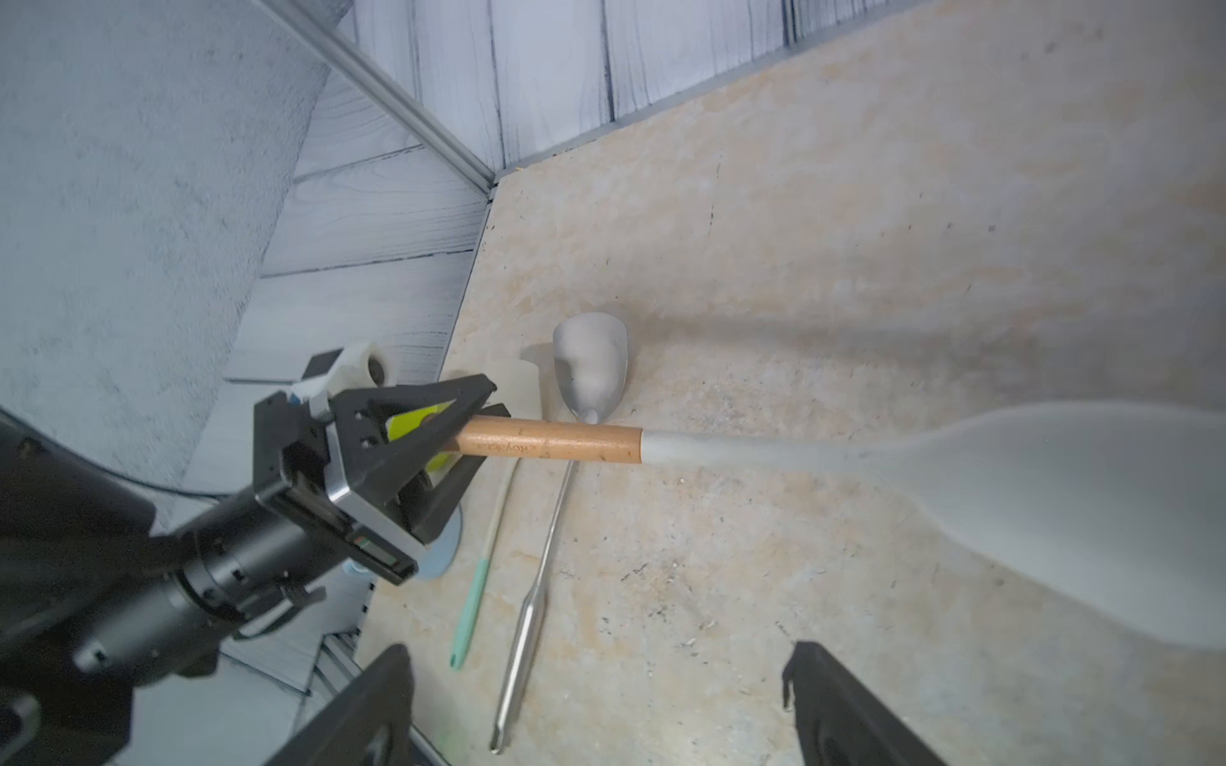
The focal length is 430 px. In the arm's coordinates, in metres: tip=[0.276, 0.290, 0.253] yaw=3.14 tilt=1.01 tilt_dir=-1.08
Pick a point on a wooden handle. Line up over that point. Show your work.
Wooden handle: pixel (495, 437)
Spot straight below the gripper: (834, 615)
Error right in the image: about -0.105 m
Error up in the image: about 0.078 m
Image right, in the arm's axes = (cos(yaw), sin(yaw)) = (cos(3.14), sin(3.14)) = (-1.000, 0.002)
Image up, in the arm's axes = (-sin(yaw), cos(yaw)) = (-0.002, -1.000)
Move = error right * image right + error up * image up = -0.105 * (-1.000, 0.002) + 0.078 * (-0.002, -1.000) = (0.105, -0.078) m
Target = tip + move = (0.276, 0.290) + (0.105, -0.078) = (0.381, 0.212) m
Distance to move = sqrt(0.105^2 + (-0.078)^2) = 0.131 m
Already lined up (within 0.02 m)? 0.131 >= 0.02, so no
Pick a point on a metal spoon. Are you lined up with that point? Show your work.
Metal spoon: pixel (589, 339)
Spot straight below the gripper: (834, 615)
Error right in the image: about -0.175 m
Error up in the image: about 0.229 m
Image right, in the arm's axes = (cos(yaw), sin(yaw)) = (cos(3.14), sin(3.14)) = (-1.000, 0.002)
Image up, in the arm's axes = (-sin(yaw), cos(yaw)) = (-0.002, -1.000)
Move = error right * image right + error up * image up = -0.175 * (-1.000, 0.002) + 0.229 * (-0.002, -1.000) = (0.175, -0.229) m
Target = tip + move = (0.276, 0.290) + (0.175, -0.229) = (0.451, 0.061) m
Distance to move = sqrt(0.175^2 + (-0.229)^2) = 0.288 m
Lined up (within 0.02 m)? 0.288 >= 0.02, so no
